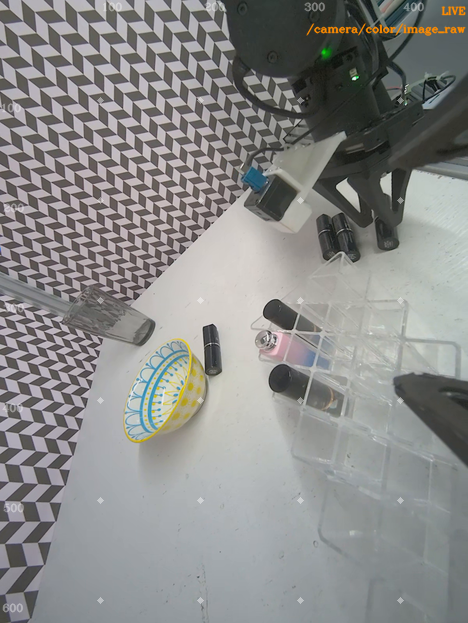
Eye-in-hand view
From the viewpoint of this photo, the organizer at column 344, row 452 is 21.7 cm away.
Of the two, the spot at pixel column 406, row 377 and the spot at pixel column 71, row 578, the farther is the spot at pixel column 71, row 578.
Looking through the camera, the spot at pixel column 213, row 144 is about 59.6 cm away.
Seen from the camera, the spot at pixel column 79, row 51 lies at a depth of 45.8 cm.
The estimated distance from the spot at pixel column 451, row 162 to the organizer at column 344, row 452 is 30.7 cm.
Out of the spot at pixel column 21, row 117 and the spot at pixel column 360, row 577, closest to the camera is the spot at pixel column 360, row 577.
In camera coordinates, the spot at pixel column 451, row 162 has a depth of 25.3 cm.
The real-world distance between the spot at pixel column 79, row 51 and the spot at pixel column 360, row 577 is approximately 79.5 cm.
